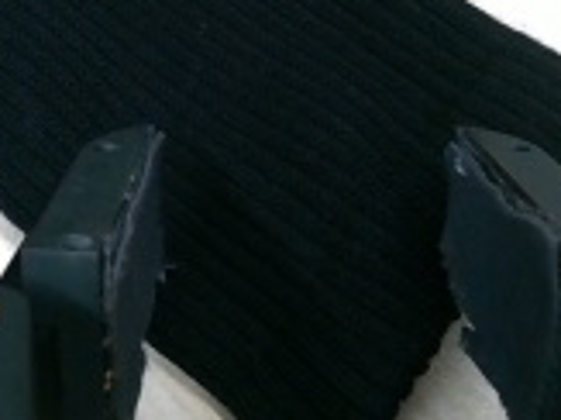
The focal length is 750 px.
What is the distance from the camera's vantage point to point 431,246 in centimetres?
9.9

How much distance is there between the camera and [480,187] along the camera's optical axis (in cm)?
8.4

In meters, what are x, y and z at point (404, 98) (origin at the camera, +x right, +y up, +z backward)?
(0.017, 0.016, -0.106)

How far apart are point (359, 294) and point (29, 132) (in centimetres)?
5.1

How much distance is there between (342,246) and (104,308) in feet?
0.131

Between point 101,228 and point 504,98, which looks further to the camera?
point 504,98

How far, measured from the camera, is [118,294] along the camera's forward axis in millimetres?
69

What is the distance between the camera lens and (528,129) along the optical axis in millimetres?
103

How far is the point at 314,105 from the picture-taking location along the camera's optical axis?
105 mm

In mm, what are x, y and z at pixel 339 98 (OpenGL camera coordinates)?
(8, 16, -105)

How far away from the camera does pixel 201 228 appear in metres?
0.101

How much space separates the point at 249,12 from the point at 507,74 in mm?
39

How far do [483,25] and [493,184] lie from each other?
0.036 metres

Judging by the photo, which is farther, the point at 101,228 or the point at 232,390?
the point at 232,390

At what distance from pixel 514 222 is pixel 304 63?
0.043 m

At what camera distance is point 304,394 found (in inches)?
3.75

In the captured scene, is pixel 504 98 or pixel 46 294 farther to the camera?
pixel 504 98

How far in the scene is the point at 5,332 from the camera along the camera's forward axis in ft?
0.207

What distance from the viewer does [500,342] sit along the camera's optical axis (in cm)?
8.1

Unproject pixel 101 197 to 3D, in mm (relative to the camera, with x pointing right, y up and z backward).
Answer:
(-18, 1, -76)

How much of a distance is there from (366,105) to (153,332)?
4.2 centimetres
